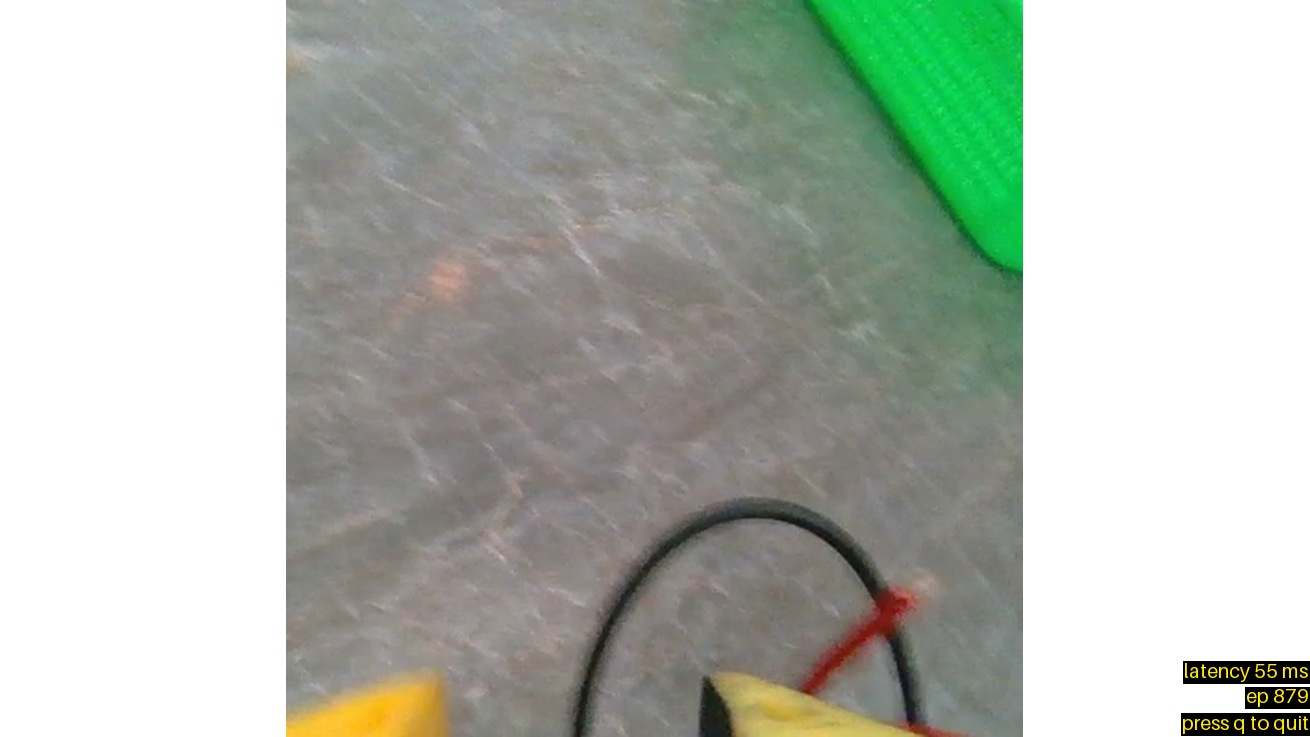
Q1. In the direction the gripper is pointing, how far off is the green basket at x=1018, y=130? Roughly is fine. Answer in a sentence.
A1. In the gripper's forward direction, the gap from the tips to the green basket at x=1018, y=130 measures 37 centimetres.

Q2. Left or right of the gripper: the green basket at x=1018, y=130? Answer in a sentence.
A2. For alignment with the green basket at x=1018, y=130, the direction of travel is right.

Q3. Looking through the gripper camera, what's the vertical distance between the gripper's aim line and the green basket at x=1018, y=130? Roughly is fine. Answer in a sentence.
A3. The up/down move of the end effector in its own frame that lines it up with the green basket at x=1018, y=130 is 6 centimetres up.

